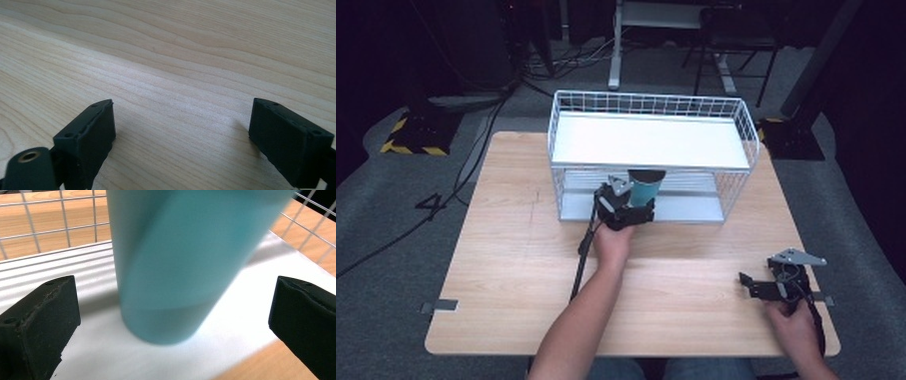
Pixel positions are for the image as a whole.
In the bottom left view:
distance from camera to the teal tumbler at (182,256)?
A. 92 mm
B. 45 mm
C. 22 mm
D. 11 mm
A
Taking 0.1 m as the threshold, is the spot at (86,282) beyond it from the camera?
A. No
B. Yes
B
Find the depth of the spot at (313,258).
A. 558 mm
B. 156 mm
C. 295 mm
C
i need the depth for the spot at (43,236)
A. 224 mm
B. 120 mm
A
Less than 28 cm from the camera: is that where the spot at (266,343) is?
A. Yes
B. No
A
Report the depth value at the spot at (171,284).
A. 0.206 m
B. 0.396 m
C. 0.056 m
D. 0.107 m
D
